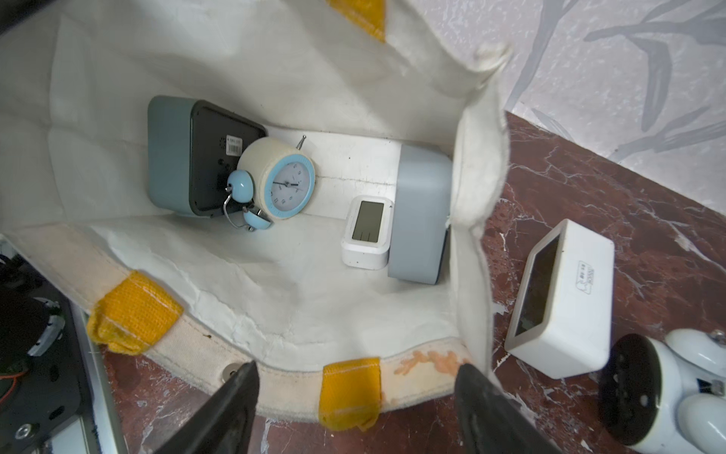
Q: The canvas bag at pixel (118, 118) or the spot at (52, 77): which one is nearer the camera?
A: The spot at (52, 77)
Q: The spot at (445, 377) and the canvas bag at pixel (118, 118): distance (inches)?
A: Approx. 11.6 inches
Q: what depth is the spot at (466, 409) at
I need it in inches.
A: Approx. 3.4 inches
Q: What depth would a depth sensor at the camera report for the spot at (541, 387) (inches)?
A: Approx. 9.5 inches
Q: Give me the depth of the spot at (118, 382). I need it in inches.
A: Approx. 9.2 inches
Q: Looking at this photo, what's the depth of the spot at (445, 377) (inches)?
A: Approx. 5.3 inches
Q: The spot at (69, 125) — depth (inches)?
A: Approx. 7.0 inches
